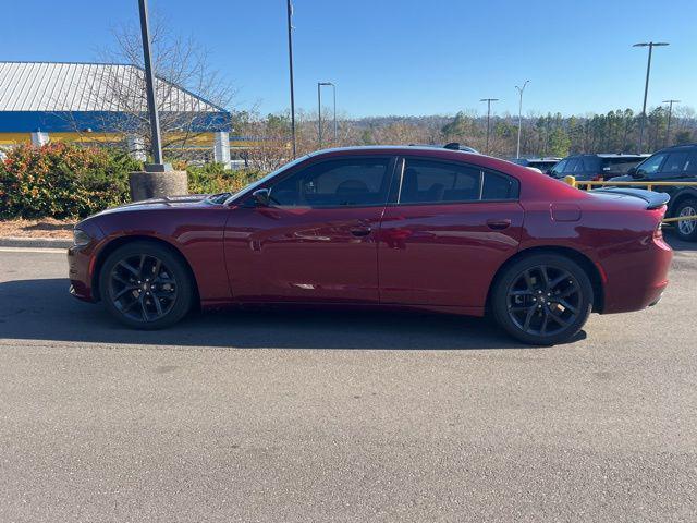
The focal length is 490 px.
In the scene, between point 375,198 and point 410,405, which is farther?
point 375,198

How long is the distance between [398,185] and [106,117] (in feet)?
47.3

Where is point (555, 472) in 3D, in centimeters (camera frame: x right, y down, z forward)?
(106, 108, 250)

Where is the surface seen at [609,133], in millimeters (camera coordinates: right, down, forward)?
(30582, -15004, 57406)

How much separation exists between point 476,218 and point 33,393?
345cm

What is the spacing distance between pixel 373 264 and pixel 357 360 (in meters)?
0.79

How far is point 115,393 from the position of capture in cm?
330

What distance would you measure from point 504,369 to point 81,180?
9.34 metres

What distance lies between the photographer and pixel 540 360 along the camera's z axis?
3.85 meters

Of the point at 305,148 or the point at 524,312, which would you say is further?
the point at 305,148

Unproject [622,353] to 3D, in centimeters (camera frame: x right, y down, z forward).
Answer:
(223, 75, 398)

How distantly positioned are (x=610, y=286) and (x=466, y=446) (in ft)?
6.92

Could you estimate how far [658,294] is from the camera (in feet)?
13.4

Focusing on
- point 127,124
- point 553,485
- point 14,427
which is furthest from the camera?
point 127,124

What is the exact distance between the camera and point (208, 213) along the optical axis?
4.23 meters

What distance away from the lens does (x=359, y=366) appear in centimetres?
372

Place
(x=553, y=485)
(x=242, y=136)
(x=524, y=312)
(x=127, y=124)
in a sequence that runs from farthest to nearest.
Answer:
(x=242, y=136)
(x=127, y=124)
(x=524, y=312)
(x=553, y=485)

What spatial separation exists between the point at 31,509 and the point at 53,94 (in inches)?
1622

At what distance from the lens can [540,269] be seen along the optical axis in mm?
4016

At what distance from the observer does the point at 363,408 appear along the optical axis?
10.3ft

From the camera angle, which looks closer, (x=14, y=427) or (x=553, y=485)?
(x=553, y=485)

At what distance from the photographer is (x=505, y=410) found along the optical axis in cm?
310

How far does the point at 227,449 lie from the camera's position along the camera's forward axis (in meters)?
2.70
